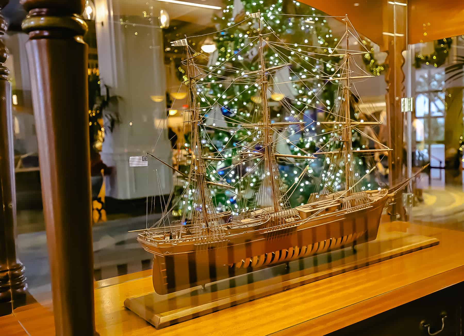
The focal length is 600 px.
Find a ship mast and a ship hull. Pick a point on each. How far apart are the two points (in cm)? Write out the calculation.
Ship mast: pixel (266, 120), depth: about 198.3 cm
Ship hull: pixel (262, 248), depth: about 189.3 cm
Difference across the image: about 41.1 cm
Depth difference = 198.3 - 189.3 = 9.0 cm
Straight-line distance = sqrt(difference across the image^2 + depth difference^2) = sqrt(41.1^2 + 9.0^2) = 42.1 cm
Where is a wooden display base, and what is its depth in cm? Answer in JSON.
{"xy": [270, 280], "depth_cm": 194.6}
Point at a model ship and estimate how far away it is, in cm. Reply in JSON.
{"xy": [272, 207], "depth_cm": 195.2}
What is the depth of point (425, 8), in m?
2.470
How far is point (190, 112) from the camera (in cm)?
185.6
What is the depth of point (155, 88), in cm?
183.0
